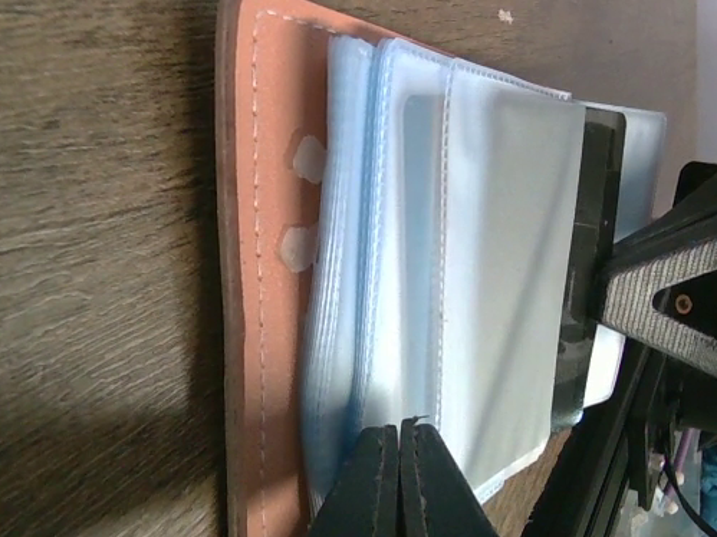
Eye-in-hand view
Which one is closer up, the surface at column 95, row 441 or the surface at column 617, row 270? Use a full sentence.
Of the surface at column 95, row 441 and the surface at column 617, row 270, the shallower in depth is the surface at column 95, row 441.
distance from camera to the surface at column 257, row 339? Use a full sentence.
The camera sees the surface at column 257, row 339 at a depth of 76mm.
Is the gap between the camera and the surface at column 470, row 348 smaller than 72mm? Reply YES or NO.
NO
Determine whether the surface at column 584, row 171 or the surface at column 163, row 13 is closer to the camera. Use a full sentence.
Comparing the surface at column 584, row 171 with the surface at column 163, row 13, the nearer to the camera is the surface at column 163, row 13.
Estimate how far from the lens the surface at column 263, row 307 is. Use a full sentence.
The estimated depth of the surface at column 263, row 307 from the camera is 76mm.
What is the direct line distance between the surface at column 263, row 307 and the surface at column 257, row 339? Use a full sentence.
Measured point to point, the surface at column 263, row 307 and the surface at column 257, row 339 are 4mm apart.
